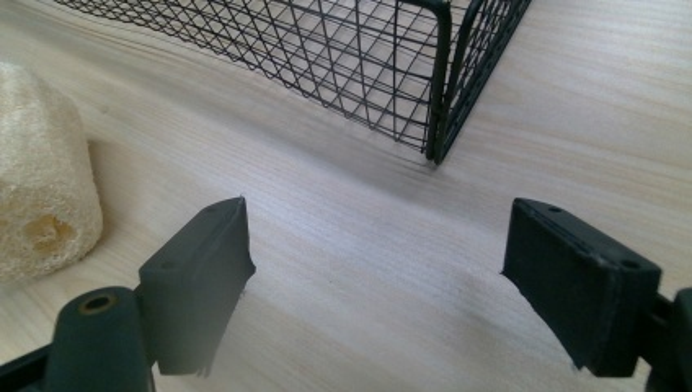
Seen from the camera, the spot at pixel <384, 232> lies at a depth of 14.6 cm.
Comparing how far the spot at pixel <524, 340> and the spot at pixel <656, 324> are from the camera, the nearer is the spot at pixel <656, 324>.
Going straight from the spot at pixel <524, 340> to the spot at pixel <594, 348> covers 5.8 cm.
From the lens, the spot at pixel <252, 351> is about 13.2 cm away.
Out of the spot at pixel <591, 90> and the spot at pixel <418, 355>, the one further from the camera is the spot at pixel <591, 90>.
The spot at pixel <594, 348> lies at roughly 6.9 cm from the camera.
